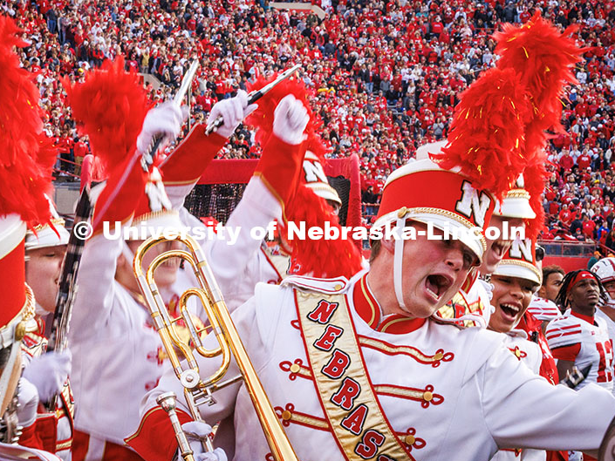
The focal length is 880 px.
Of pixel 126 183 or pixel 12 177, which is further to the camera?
pixel 126 183

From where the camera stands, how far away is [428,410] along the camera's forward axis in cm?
238

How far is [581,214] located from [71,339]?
18089 millimetres

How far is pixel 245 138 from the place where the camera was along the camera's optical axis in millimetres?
17931

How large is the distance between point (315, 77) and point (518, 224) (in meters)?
20.2

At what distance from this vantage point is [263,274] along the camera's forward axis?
4.32 m

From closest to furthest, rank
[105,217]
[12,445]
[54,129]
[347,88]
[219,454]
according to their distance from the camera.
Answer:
[12,445] < [219,454] < [105,217] < [54,129] < [347,88]

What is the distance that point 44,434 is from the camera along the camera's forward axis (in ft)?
9.97

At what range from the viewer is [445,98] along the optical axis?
953 inches

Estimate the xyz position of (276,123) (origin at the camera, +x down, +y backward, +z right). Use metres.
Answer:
(-0.42, -3.46, -0.12)

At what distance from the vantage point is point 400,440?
237cm

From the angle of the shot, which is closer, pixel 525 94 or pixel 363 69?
pixel 525 94

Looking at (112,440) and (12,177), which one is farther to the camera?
(112,440)

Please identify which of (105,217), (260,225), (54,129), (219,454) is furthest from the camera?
(54,129)

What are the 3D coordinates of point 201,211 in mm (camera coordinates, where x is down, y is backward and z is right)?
(-190, -8647, -1053)

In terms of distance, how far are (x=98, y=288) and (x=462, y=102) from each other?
4.35ft

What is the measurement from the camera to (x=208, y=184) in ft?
29.2

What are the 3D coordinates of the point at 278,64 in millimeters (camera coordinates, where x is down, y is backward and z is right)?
(-4479, -23536, -774)

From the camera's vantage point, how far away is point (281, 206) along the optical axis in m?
3.54

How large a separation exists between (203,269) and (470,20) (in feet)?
89.9

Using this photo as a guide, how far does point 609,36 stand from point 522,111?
2719cm

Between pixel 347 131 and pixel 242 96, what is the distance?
18.1 m

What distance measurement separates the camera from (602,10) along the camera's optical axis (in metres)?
28.7
